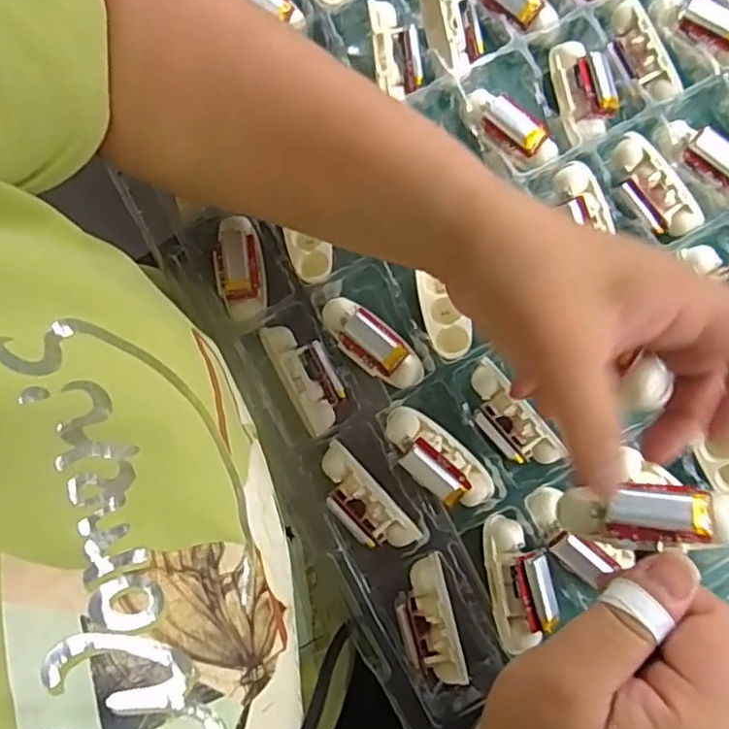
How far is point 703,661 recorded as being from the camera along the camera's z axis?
214 mm

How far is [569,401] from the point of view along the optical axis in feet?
0.737

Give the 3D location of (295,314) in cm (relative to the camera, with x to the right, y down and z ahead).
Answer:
(-3.8, -2.7, 35.6)

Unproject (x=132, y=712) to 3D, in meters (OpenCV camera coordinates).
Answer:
(-0.071, 0.106, 0.196)

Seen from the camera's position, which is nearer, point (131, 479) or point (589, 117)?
point (131, 479)

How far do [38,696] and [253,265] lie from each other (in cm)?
23.0

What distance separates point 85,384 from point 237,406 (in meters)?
0.078

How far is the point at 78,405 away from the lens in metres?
0.190

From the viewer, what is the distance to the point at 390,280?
1.141 ft

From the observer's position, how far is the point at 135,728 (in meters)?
0.196

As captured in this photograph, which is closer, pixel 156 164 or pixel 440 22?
pixel 156 164

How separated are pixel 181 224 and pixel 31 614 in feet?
0.745

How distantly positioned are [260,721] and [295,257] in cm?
21.9

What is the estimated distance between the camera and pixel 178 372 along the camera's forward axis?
230 mm

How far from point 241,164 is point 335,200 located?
5.3 cm

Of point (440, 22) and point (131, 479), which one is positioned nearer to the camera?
point (131, 479)

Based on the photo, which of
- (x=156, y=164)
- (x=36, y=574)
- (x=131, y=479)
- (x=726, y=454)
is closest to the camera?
(x=36, y=574)

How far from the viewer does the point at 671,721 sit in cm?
20.5

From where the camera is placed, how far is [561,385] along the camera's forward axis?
0.735 ft

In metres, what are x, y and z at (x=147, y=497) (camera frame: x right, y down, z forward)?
(-0.072, 0.044, 0.214)

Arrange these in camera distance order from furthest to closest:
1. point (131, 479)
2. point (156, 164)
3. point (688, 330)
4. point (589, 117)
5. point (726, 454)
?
point (589, 117) → point (726, 454) → point (156, 164) → point (688, 330) → point (131, 479)

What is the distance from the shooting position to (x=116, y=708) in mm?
194

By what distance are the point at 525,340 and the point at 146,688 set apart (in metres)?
0.166
